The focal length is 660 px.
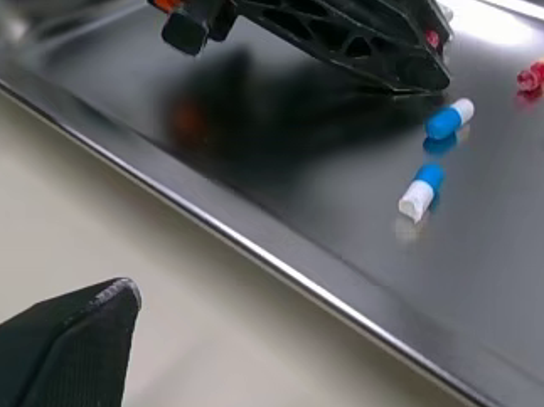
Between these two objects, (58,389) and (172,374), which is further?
(172,374)

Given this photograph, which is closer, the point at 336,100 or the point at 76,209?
the point at 76,209

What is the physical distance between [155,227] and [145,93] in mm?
65

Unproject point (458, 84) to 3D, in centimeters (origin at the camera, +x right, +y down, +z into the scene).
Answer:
(6.4, -4.1, 22.7)

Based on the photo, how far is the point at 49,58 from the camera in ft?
0.792

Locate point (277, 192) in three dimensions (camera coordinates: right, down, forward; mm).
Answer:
(1, -3, 184)

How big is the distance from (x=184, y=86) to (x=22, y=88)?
0.053 meters

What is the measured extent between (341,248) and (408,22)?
85 millimetres

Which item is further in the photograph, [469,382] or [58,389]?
[469,382]

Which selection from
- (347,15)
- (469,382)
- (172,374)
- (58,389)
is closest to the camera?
(58,389)

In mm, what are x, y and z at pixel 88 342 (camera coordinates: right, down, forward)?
(-23, 17, 82)

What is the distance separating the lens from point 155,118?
0.211m

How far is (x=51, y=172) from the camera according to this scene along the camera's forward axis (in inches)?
7.63

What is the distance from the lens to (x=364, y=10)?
20.3 centimetres

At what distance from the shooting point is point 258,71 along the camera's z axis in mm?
233

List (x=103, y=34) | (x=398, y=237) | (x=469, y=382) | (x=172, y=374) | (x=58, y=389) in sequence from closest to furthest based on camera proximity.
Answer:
(x=58, y=389) < (x=469, y=382) < (x=172, y=374) < (x=398, y=237) < (x=103, y=34)

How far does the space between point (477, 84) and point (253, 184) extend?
9.3 centimetres

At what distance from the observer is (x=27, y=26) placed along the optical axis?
0.820 ft

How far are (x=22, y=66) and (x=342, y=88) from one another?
0.328ft

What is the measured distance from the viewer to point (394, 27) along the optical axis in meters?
0.206

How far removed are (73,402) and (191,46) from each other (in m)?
0.161

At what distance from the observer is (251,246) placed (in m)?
0.142

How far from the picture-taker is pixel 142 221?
0.177 metres
